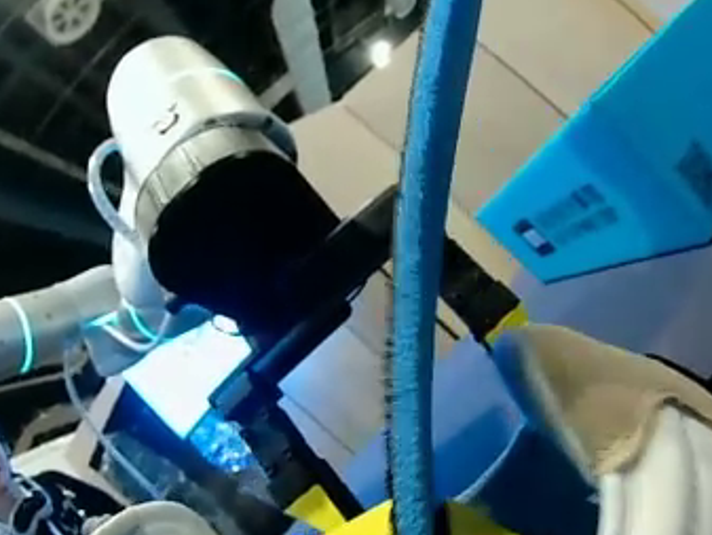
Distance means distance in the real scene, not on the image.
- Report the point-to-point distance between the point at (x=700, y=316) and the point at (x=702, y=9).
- 13.2 inches.
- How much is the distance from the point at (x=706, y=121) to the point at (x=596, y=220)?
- 5.8 inches.
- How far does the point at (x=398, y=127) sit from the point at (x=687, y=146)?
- 84.9 inches.
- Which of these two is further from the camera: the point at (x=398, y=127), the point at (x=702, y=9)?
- The point at (x=398, y=127).
